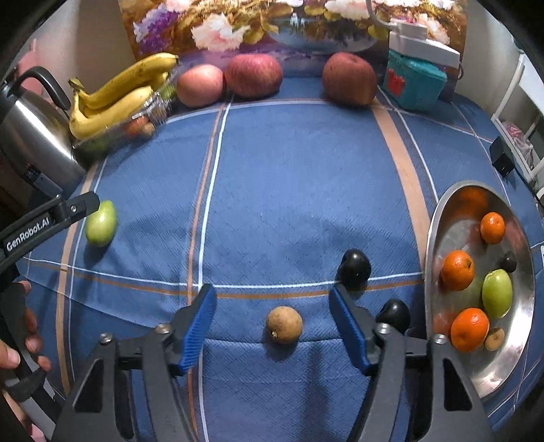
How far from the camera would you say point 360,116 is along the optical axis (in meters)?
0.22

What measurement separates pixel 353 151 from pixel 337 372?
0.21 meters

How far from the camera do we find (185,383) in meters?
0.13

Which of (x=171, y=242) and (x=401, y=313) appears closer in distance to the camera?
(x=401, y=313)

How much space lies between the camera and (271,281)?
16.0 centimetres

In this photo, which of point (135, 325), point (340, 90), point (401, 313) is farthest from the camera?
point (340, 90)

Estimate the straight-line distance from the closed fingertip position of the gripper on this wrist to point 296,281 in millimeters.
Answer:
34

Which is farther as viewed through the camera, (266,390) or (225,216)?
(225,216)

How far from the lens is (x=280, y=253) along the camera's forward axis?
0.548 ft

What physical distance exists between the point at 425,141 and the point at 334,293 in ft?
0.81

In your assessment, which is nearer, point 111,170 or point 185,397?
point 185,397

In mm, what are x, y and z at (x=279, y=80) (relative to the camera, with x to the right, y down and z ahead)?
(12, -208, 227)

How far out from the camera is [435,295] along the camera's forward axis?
0.14m

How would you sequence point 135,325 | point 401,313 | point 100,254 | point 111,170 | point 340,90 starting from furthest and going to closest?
point 111,170
point 340,90
point 100,254
point 135,325
point 401,313

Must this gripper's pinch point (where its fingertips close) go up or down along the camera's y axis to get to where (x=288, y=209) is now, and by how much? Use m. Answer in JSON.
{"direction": "up", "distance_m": 0.057}

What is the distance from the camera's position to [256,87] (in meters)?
0.22

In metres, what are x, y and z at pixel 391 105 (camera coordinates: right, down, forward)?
(0.179, -0.191, 0.229)

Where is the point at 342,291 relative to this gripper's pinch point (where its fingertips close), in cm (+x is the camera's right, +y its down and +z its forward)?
(3.7, -0.6, -2.5)

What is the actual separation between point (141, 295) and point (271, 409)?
151 mm

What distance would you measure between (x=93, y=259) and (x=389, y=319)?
0.994 ft

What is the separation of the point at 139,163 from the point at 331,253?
0.26m

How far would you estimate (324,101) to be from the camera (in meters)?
0.23

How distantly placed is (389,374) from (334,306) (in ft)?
0.19

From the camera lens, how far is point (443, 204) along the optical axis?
5.29 inches

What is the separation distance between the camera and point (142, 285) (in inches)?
6.55

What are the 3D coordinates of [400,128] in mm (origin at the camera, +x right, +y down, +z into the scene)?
(169, -138, 208)

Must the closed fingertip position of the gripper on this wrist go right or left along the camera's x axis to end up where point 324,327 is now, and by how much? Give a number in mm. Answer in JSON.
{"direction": "right", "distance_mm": 40}
